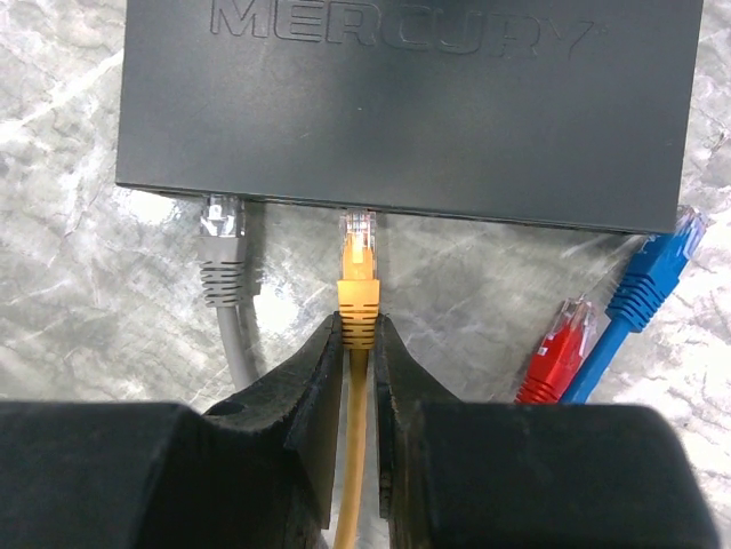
**what depth is the orange-booted plug @ 360,257 at
I need it in metres. Just the number.**
0.141

**How long would a straight line from the dark grey Mercury switch @ 411,103 to the orange-booted plug @ 360,257 be? I need it in metres. Just the number.**
0.048

**Tell me how far into the scene the dark grey Mercury switch @ 411,103 sits, measured from the camera. I need it in metres. Just the number.**
0.125

**please estimate depth for the point at 356,247
I need it in metres. Just the number.**
0.141

**Please report the distance between the lens and the point at 288,76. I need it in metres. Just the number.**
0.125

**Find the distance between the point at 219,273 and the camera. I need it in metres. Just the number.**
0.138

